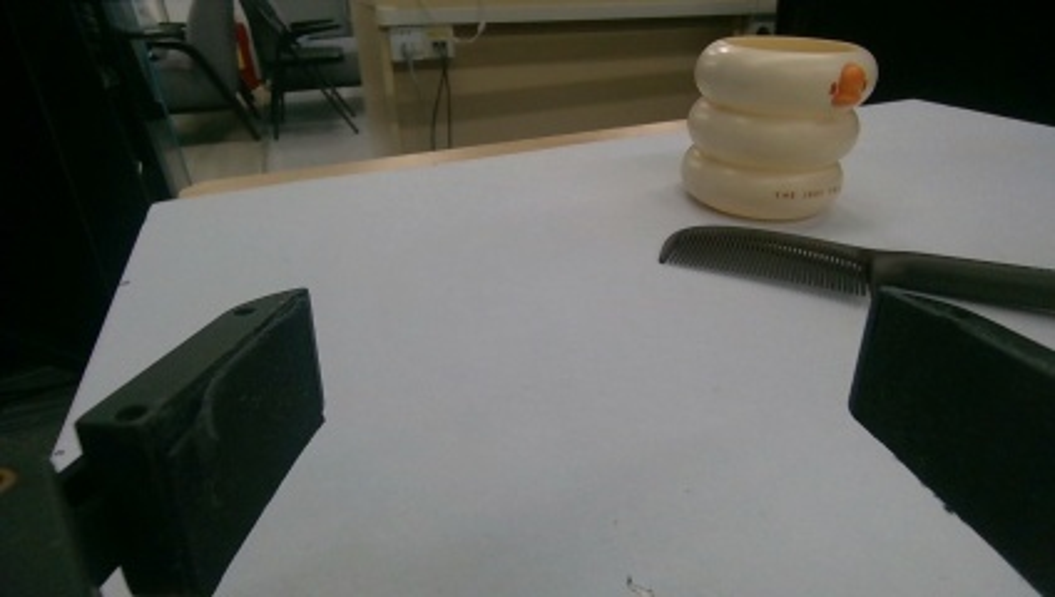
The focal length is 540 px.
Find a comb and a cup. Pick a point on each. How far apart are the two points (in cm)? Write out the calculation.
Comb: at (745, 252), depth ≈ 29.6 cm
Cup: at (782, 83), depth ≈ 29.9 cm
Gap across the image ≈ 9.7 cm
Depth gap = 29.9 - 29.6 = 0.3 cm
Distance = √(gap across the image² + depth gap²) = √(9.7² + 0.3²) = 9.7 cm
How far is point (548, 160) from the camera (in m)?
0.460
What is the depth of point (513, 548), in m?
0.156
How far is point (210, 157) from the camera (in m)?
2.768
